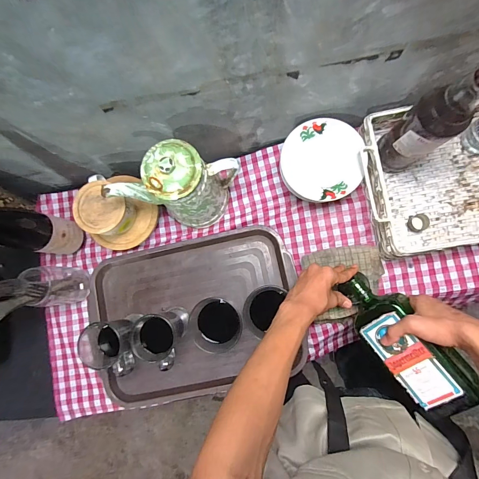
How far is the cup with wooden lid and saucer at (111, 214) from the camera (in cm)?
61.7
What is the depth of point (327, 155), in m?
0.541
